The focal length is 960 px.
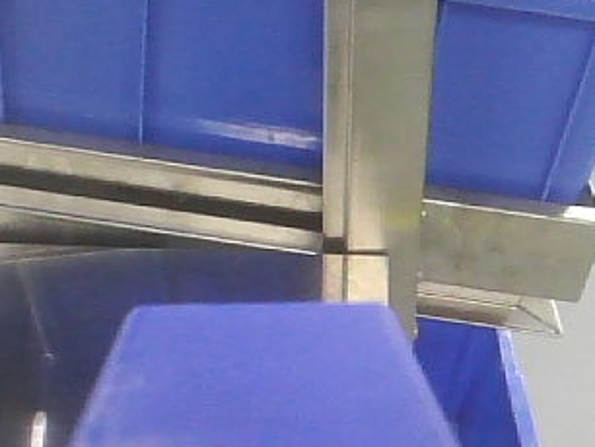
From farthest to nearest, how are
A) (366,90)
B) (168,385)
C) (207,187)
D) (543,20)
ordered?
(207,187) → (543,20) → (366,90) → (168,385)

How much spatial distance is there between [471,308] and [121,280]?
0.275 meters

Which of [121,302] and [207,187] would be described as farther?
[207,187]

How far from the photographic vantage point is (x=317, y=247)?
640 millimetres

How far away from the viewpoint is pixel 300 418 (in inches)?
3.63

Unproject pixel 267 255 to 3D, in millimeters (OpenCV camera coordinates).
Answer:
(-20, 21, 635)

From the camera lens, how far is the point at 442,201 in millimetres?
668

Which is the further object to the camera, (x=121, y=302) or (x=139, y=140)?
(x=139, y=140)

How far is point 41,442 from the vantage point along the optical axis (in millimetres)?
476

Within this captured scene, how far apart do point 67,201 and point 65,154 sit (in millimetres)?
32

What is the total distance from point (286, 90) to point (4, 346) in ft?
0.836

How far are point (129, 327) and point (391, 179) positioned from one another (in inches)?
19.38

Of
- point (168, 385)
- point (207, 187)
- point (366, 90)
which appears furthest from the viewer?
point (207, 187)

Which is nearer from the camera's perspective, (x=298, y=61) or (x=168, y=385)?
(x=168, y=385)

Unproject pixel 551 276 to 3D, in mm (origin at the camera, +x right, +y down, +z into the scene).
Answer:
(180, 38, 689)

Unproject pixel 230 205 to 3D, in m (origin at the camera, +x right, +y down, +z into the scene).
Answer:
(-0.047, -0.013, 0.672)

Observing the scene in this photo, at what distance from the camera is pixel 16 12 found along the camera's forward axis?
63.7 cm

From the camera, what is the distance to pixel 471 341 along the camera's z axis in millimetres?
1251

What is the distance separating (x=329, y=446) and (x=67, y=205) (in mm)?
593

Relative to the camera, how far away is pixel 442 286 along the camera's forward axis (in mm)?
723

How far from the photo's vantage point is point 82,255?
63.6 centimetres

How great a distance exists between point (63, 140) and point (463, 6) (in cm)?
28.2

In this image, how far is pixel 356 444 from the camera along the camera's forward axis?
0.289 ft
